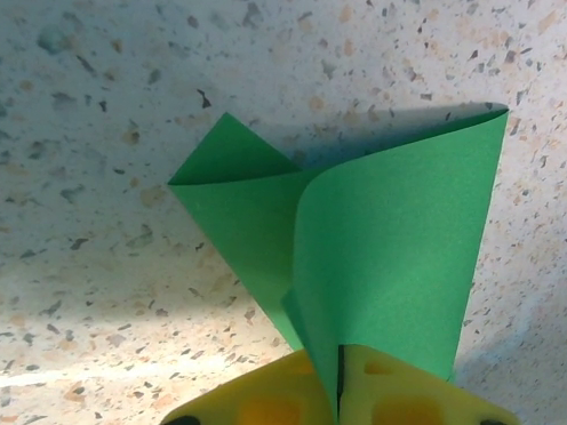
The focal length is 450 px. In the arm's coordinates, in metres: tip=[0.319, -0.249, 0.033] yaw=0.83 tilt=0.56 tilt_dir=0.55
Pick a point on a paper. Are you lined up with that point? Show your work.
Paper: pixel (367, 240)
Where the gripper would land: (297, 307)
Gap right in the image ≈ 0.017 m
Gap up in the image ≈ 0.017 m
Image right, in the arm's axes = (cos(yaw), sin(yaw)) = (cos(0.83), sin(0.83)) = (0.675, 0.738)
Image up, in the arm's axes = (-sin(yaw), cos(yaw)) = (-0.738, 0.675)
Move = gap right * image right + gap up * image up = 0.017 * (0.675, 0.738) + 0.017 * (-0.738, 0.675) = (-0.001, 0.024) m
Target = tip + move = (0.319, -0.249) + (-0.001, 0.024) = (0.318, -0.225) m
Distance to move = sqrt((-0.001)^2 + 0.024^2) = 0.024 m
Lined up (within 0.02 m)? 0.024 >= 0.02, so no
